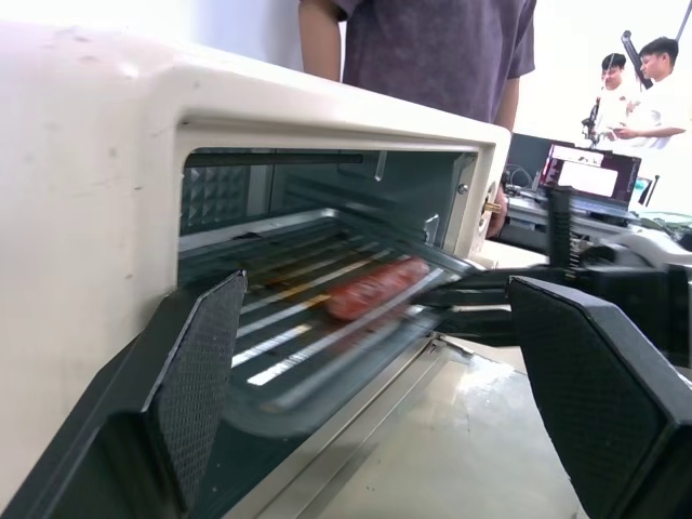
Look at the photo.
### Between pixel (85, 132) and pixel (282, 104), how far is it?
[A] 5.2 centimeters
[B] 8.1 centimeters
A

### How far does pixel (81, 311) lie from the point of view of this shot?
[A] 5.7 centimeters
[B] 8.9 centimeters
B

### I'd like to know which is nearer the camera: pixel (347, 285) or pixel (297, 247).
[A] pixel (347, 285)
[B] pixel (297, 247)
A

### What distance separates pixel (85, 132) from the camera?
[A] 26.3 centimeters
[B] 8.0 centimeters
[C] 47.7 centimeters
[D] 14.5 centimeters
B

